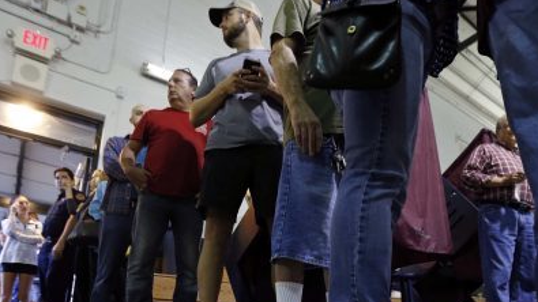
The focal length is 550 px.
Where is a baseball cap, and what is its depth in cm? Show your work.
Location: (233, 4)
Endpoints: (209, 15), (256, 6)
Apparent span = √((256 − 209)² + (15 − 6)²) = 48 px
Actual span ≈ 21.7 cm
Depth = focal length × actual span ÷ apparent span = 550 × 21.7 ÷ 48 = 248.6 cm
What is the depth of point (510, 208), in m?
3.19
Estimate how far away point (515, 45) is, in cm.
138.5
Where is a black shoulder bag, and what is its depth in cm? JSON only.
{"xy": [358, 42], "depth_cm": 120.6}
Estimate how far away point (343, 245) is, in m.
1.25
